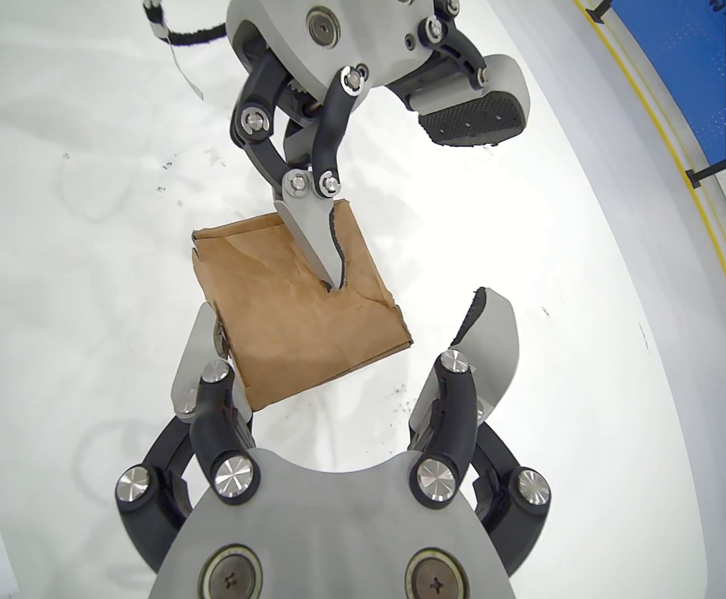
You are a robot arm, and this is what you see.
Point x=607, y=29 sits 154.9 cm from the camera.
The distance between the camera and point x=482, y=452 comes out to 7.6 cm.
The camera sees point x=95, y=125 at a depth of 20.4 cm.
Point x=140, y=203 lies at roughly 19.9 cm from the camera.
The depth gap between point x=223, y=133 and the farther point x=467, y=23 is 9.8 cm.
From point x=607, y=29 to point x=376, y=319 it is 288.8 cm.
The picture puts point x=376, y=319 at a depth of 13.5 cm.
